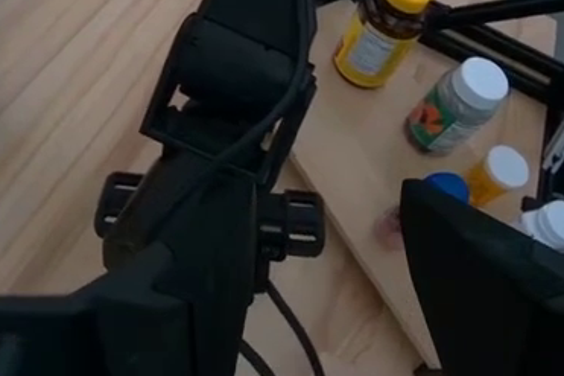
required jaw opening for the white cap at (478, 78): 51 mm
